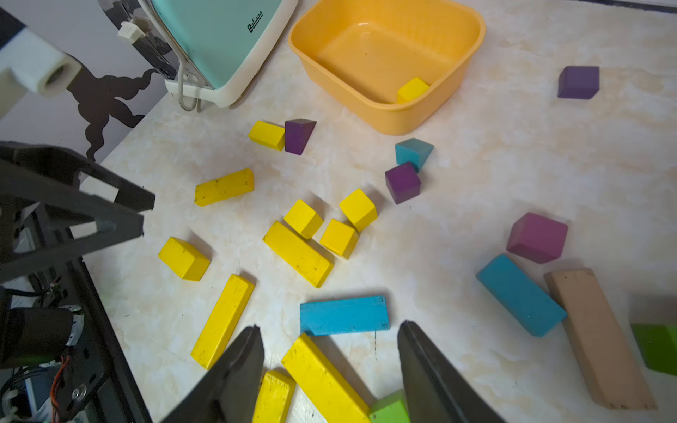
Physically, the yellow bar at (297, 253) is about 9.1 cm in length.
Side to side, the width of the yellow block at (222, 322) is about 3.3 cm.
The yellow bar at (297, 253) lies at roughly 27.6 cm from the camera.
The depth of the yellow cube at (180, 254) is 30.4 cm.
